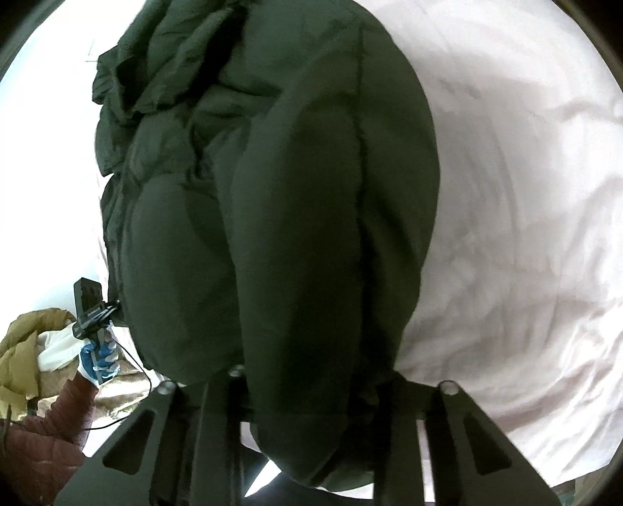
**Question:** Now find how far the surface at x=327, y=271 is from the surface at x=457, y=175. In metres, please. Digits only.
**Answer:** 0.080

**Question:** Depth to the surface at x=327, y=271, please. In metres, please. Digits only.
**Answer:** 0.081

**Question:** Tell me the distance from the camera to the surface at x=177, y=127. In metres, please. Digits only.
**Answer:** 0.154

